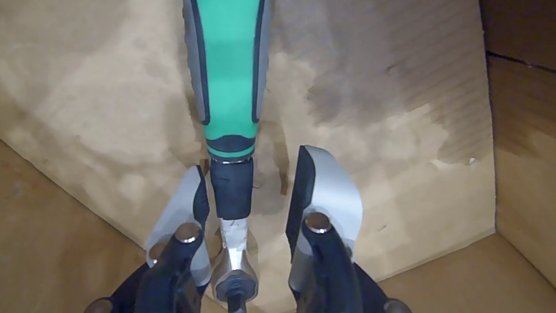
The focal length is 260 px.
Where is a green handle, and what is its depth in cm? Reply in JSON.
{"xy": [227, 8], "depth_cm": 7.5}
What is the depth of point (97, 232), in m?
0.148
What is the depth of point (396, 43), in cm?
10.9
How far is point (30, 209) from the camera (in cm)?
12.1
